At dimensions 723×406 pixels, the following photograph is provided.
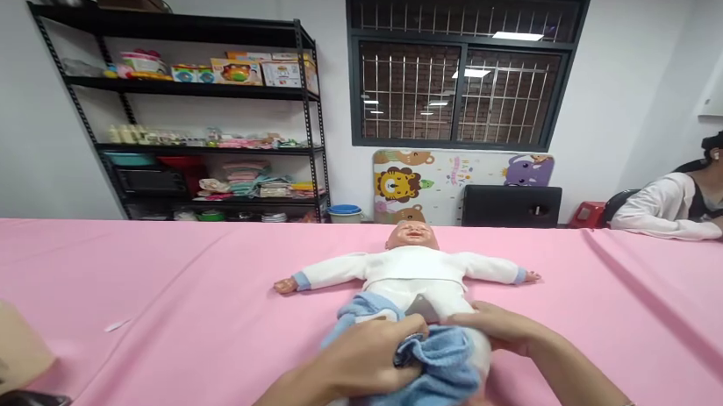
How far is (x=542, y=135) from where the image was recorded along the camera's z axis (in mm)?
2276

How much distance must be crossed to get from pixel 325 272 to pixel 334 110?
211.7 centimetres

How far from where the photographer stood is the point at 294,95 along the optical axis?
2.05 meters

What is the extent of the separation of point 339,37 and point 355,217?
5.589ft

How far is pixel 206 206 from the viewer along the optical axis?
2.69 metres

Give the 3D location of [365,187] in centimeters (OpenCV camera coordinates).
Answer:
(4.5, -16.6, 238.4)

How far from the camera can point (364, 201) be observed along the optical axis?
2425mm

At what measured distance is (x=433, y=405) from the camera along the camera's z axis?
0.21 m

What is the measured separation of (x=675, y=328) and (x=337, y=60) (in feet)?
8.39

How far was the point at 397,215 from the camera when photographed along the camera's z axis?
7.961 feet

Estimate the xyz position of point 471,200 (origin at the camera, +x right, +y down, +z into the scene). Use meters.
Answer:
(0.936, -0.037, 2.279)

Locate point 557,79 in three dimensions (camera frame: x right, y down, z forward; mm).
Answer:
(1531, -1292, 2073)

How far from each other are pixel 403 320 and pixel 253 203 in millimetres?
2453

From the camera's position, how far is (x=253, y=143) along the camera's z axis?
2311mm

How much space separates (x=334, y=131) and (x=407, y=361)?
7.572 feet

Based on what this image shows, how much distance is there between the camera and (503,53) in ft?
7.42

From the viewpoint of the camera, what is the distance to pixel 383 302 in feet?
1.11

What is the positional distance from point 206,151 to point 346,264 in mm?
2324
